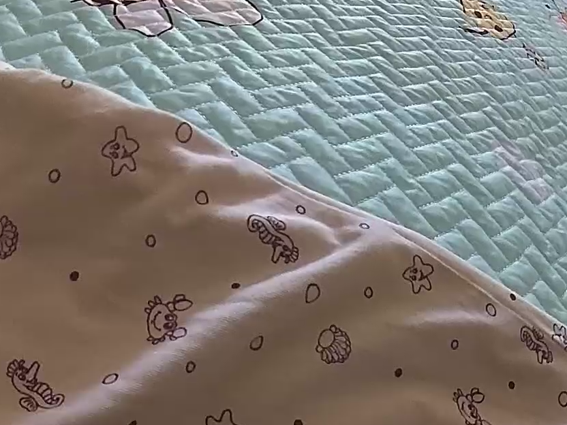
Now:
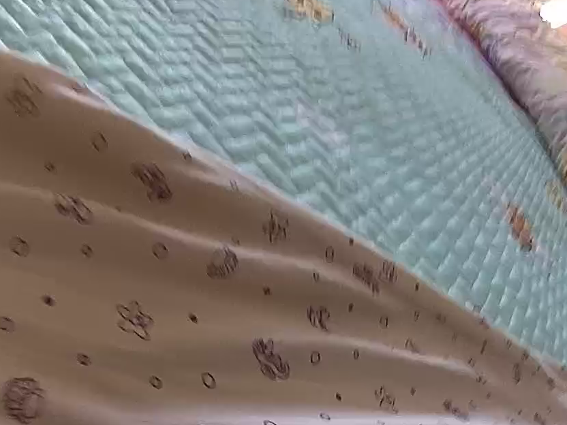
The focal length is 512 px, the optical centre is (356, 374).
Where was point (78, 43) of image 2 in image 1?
[241, 93]
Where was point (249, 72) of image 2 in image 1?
[440, 112]
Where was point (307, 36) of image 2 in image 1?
[493, 58]
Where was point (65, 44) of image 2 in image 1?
[225, 96]
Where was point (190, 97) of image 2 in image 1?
[380, 152]
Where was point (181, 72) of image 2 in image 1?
[366, 120]
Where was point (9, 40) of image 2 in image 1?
[157, 96]
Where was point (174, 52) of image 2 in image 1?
[354, 95]
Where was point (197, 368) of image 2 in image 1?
out of view
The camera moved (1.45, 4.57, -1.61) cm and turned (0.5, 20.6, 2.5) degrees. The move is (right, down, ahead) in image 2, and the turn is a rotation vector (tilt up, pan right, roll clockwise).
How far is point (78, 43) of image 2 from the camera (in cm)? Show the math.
Same point in image 1: (241, 93)
Lens distortion: too large to triangulate
Depth ≈ 19.0 cm
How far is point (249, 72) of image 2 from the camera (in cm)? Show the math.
Same point in image 1: (440, 112)
Lens distortion: too large to triangulate
Depth ≈ 29.1 cm
